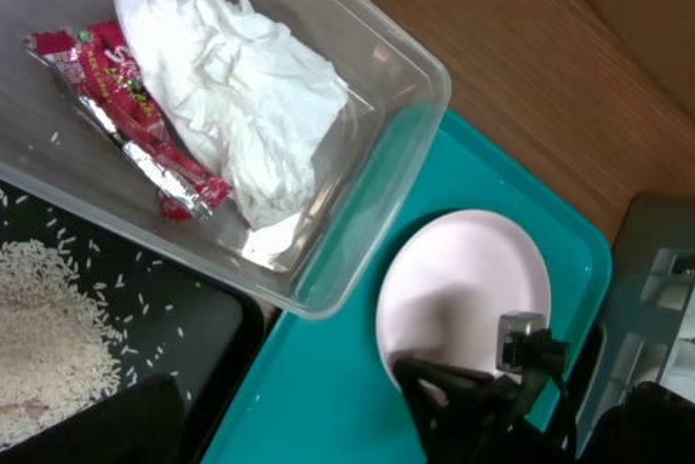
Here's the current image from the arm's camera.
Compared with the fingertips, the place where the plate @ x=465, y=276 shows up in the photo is higher.
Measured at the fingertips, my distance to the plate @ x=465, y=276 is 0.347 metres.
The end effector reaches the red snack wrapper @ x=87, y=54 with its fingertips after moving 0.188 metres to the left, 0.049 metres up and 0.219 metres forward.
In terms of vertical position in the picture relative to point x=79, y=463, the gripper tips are further up.
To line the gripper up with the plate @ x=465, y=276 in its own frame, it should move 0.056 metres to the right and 0.155 metres down.
